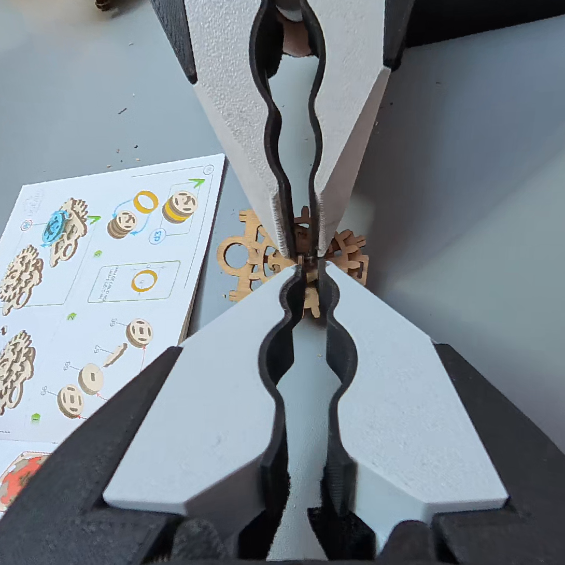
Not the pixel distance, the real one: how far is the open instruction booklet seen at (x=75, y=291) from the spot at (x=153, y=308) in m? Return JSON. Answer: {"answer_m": 0.052}
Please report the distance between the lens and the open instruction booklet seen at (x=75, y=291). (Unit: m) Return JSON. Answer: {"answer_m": 0.224}
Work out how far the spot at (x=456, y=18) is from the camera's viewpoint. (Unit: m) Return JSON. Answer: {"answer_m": 0.213}
